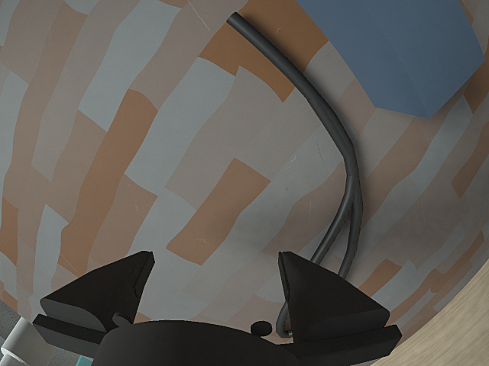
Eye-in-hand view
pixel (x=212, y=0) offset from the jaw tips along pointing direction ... 3 centimetres
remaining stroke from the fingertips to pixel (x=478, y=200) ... 3 centimetres
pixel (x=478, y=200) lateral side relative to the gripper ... right
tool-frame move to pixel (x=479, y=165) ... 19 centimetres right, 4 centimetres up, 3 centimetres forward
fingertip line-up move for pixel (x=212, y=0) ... 0 centimetres left, 12 centimetres up
